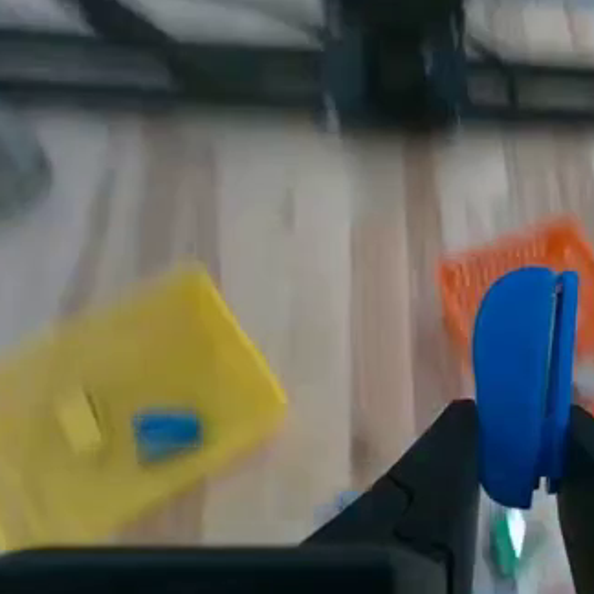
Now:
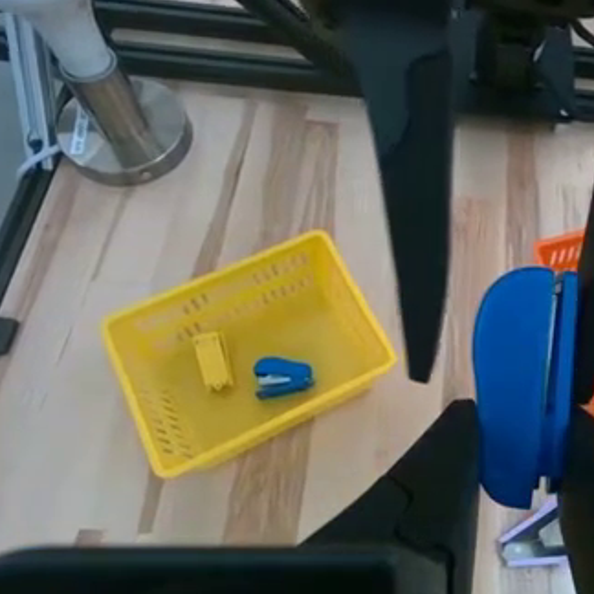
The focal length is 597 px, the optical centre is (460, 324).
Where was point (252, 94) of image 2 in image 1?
[113, 118]
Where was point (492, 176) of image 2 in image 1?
[389, 192]
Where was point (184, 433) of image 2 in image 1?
[44, 508]
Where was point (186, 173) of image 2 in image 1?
[41, 211]
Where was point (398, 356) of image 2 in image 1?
[290, 396]
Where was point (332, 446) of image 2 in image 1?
[227, 504]
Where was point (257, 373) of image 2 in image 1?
[134, 428]
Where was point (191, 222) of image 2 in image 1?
[51, 266]
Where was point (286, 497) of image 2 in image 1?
hidden
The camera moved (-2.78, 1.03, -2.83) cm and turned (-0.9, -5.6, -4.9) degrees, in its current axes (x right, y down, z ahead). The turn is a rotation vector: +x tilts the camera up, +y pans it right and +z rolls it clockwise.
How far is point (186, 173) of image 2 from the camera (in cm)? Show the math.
In image 1: (41, 211)
Lens distortion: small
Corrected for the turn = (41, 211) rotated by (0.9, 5.6, 4.9) degrees = (132, 177)
Disparity in x = 132 − 186 = -54 px
Pixels from centre = 132 − 460 = -328 px
Depth = (focal length × move right − pixels from centre × move ahead) / disparity = (597 × (-2.78) − (-328) × (-2.83)) / (-54) = (-1659.66 − 928.24) / (-54) = -2587.9 / (-54) = 47.9 cm
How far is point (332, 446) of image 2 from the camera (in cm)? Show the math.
In image 1: (227, 504)
Lens distortion: small
Corrected for the turn = (227, 504) rotated by (0.9, 5.6, 4.9) degrees = (279, 471)
Disparity in x = 279 − 332 = -53 px
Pixels from centre = 279 − 460 = -181 px
Depth = (focal length × move right − pixels from centre × move ahead) / disparity = (597 × (-2.78) − (-181) × (-2.83)) / (-53) = (-1659.66 − 512.23) / (-53) = -2171.89 / (-53) = 41.0 cm
